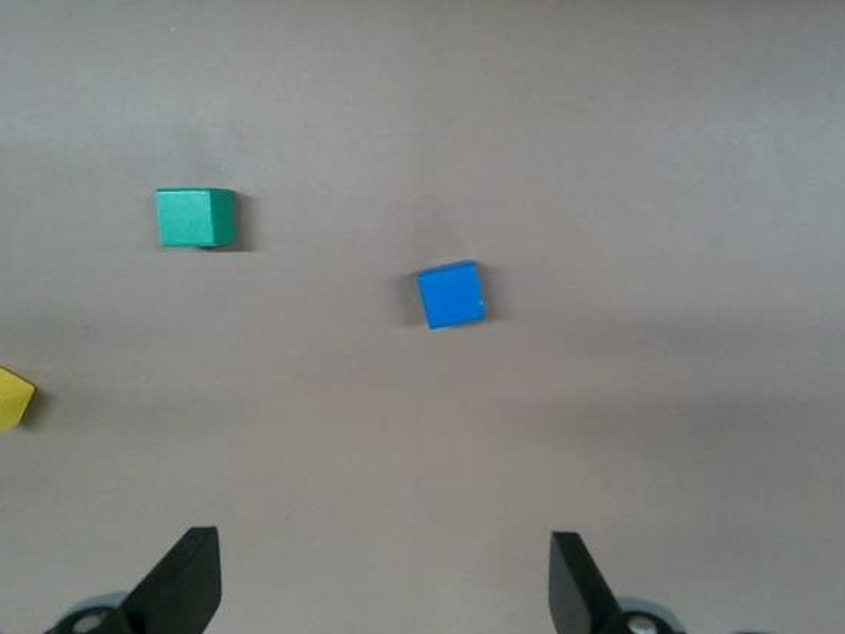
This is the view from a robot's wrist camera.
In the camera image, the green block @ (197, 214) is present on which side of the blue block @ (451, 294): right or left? left
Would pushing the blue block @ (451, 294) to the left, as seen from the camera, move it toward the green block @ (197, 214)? yes
